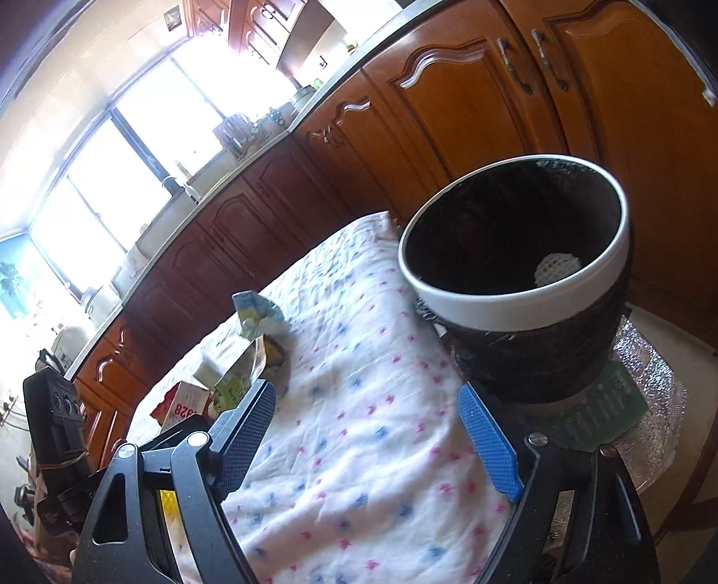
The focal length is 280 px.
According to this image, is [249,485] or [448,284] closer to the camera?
[249,485]

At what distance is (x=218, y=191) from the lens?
1.274 meters

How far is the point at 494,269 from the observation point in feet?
0.962

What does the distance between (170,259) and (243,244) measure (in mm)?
455

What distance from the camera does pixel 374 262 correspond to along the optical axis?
0.301 meters

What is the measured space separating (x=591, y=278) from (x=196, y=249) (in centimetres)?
164.2

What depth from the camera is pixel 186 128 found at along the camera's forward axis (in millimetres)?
1468

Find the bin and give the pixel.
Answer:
(515, 287)

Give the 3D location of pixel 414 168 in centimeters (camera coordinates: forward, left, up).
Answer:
(79.0, -15.7, 43.5)

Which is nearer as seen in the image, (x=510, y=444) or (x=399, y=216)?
(x=510, y=444)

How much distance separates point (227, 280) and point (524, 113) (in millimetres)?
1566

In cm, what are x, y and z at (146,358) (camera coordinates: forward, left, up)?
(113.3, 118.9, -28.4)

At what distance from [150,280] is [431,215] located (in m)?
1.616

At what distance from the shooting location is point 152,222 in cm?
147.9

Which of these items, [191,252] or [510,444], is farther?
[191,252]

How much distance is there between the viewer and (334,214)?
5.288ft

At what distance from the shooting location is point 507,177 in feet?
0.773

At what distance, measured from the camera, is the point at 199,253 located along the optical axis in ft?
4.386
